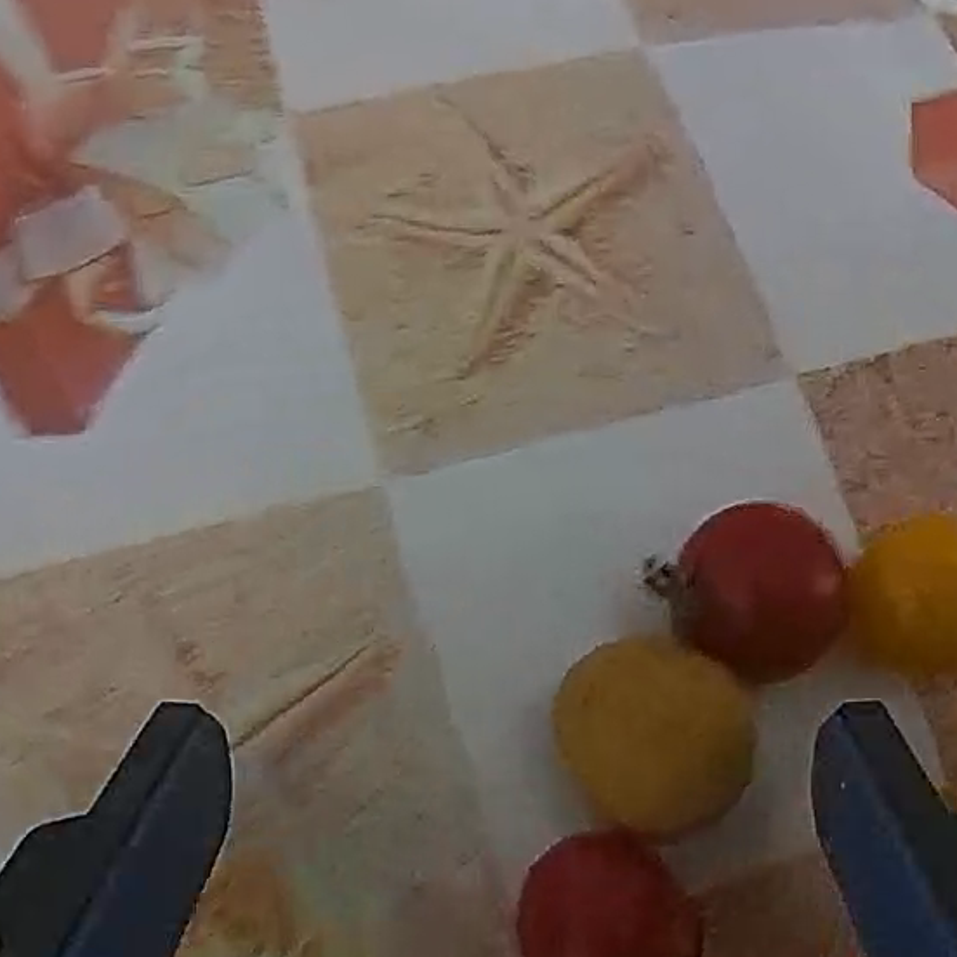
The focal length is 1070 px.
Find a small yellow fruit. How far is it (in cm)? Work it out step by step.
Location: (652, 723)
Edges: (554, 737), (752, 737)
Span in the image = 752 - 554 = 198 px
Actual span ≈ 2.4 cm
Distance from the camera = focal length · actual span / span in the image = 1070 · 2.4 / 198 = 13.0 cm
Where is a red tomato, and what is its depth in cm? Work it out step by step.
Location: (758, 589)
Edges: (701, 525), (816, 661)
Span in the image = √((816 - 701)² + (661 - 525)²) = 178 px
Actual span ≈ 2.3 cm
Distance from the camera = focal length · actual span / span in the image = 1070 · 2.3 / 178 = 13.8 cm
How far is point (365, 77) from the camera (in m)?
0.174
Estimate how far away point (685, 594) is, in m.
0.136
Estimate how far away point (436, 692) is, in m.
0.138
